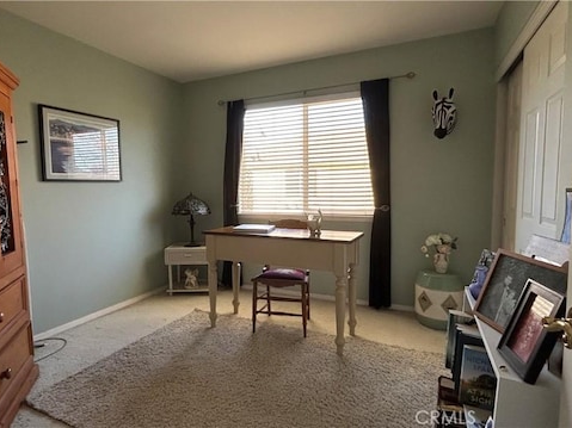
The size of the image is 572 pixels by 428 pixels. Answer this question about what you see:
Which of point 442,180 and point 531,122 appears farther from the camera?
point 442,180

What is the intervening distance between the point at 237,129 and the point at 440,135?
211cm

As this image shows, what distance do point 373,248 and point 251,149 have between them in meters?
1.76

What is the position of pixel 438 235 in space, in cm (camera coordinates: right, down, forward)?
(135, 19, 305)

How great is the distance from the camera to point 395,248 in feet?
11.0

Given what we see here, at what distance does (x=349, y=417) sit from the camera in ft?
5.77

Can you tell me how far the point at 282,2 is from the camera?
7.95 ft

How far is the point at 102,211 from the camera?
3.18 metres

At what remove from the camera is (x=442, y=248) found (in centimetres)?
299

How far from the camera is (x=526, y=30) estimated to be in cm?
207

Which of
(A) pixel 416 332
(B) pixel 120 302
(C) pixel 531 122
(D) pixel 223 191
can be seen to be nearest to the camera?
(C) pixel 531 122

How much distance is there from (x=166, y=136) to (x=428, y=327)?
11.2 ft

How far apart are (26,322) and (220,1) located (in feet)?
8.15

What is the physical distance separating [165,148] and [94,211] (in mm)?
1197

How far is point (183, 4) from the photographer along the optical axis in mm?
2375

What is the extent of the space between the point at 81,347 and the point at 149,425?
3.95 ft

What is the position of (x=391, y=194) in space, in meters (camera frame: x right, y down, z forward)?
(1.01, -0.19, 3.31)

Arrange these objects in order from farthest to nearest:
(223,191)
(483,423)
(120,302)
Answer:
(223,191)
(120,302)
(483,423)

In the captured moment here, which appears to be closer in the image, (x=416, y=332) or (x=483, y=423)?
(x=483, y=423)

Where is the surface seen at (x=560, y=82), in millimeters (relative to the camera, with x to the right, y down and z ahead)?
(1295, -622, 1658)

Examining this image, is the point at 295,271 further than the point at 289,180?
No

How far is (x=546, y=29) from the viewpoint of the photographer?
1852 millimetres

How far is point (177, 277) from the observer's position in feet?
13.3
